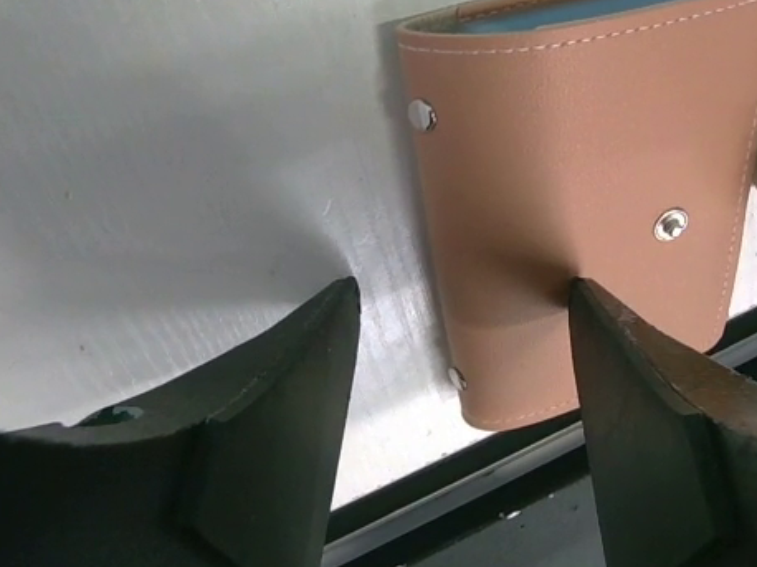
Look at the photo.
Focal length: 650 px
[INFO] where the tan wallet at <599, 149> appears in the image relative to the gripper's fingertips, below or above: Above.
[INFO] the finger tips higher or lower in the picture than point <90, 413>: Higher.
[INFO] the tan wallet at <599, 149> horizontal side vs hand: Right.
